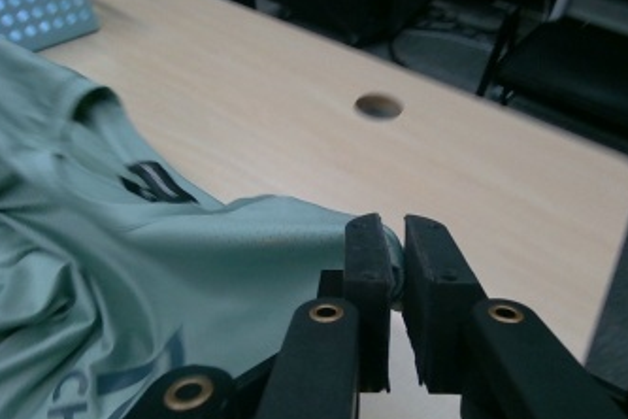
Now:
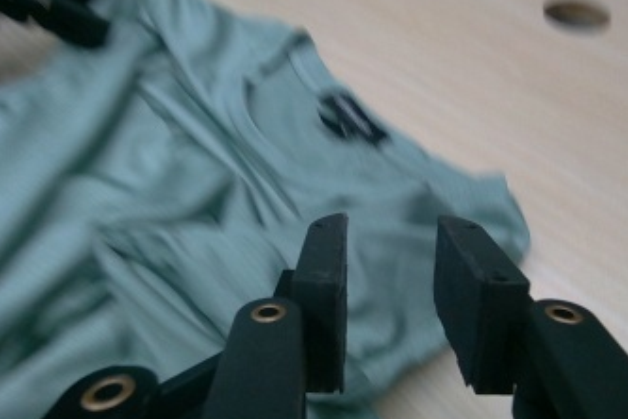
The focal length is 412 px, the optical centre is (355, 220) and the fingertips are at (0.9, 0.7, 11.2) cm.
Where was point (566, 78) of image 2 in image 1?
[365, 155]
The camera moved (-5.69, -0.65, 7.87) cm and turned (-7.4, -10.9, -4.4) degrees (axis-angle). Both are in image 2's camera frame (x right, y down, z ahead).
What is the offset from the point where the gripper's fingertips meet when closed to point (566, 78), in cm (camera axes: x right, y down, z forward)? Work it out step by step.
Match in image 1: (365, 155)
Lens distortion: small
Corrected for the turn = (365, 155) rotated by (7.4, 10.9, 4.4) degrees = (454, 101)
Parallax in x = 454 - 566 = -112 px
Pixels from centre = 454 - 355 = 99 px
Depth = (focal length * move right - pixels from centre * move ahead) / parallax = (412 * (-5.69) - 99 * 7.87) / (-112) = (-2344.28 - 779.13) / (-112) = -3123.41 / (-112) = 27.9 cm
Right of the camera = (x - centre x) * depth / focal length = (566 - 355) * 27.9 / 412 = 14.3 cm
Down from the camera = (y - centre y) * depth / focal length = (78 - 220) * 27.9 / 412 = -9.6 cm
From the fingertips = (right, down, depth) - fingertips = (14.3, -9.6, 27.9) - (0.9, 0.7, 11.2) = (13.4, -10.3, 16.7) cm
Between the fingers? no
